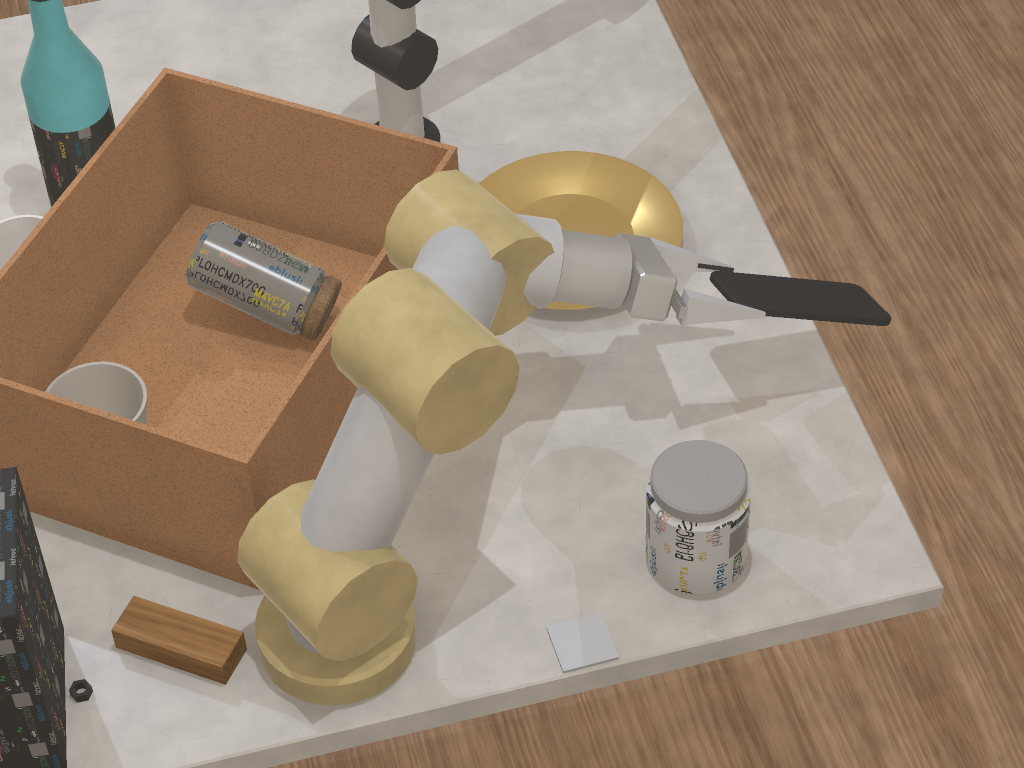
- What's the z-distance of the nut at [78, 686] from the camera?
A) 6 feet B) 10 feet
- A
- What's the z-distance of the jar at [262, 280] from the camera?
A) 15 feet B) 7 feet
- B
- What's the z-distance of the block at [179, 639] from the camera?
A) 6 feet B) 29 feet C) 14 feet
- A
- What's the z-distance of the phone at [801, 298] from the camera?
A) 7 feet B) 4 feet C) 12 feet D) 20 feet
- A
